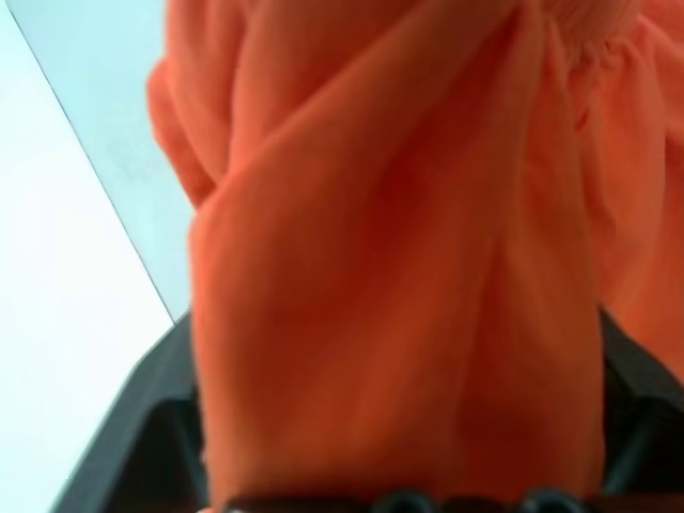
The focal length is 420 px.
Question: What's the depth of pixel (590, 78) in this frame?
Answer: 9.7 centimeters

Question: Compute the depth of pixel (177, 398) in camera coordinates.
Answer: 6.7 centimeters

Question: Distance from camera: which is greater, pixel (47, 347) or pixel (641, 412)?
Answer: pixel (47, 347)

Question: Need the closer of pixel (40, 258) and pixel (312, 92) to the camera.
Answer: pixel (312, 92)

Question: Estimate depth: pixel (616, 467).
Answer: 6.8 centimeters

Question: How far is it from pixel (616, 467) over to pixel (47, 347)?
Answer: 40.7 centimeters

